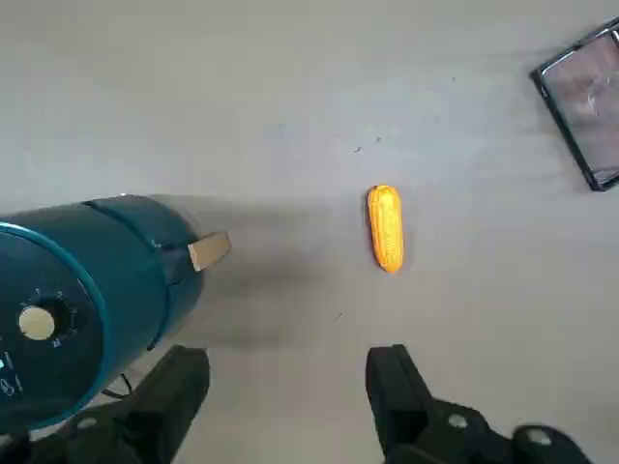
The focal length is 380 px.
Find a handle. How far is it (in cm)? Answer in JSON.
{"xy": [208, 249], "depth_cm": 51.5}
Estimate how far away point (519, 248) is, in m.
0.589
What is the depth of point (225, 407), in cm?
64.1
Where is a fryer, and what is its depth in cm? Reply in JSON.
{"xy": [82, 301], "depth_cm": 34.4}
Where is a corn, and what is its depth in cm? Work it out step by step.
Pixel: (386, 229)
Edges: (383, 184), (387, 271)
Size in the image = √((387 - 383)² + (271 - 184)²) = 87 px
True size ≈ 13.2 cm
Distance = focal length × true size / size in the image = 380 × 13.2 / 87 = 57.7 cm
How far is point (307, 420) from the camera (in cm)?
64.2
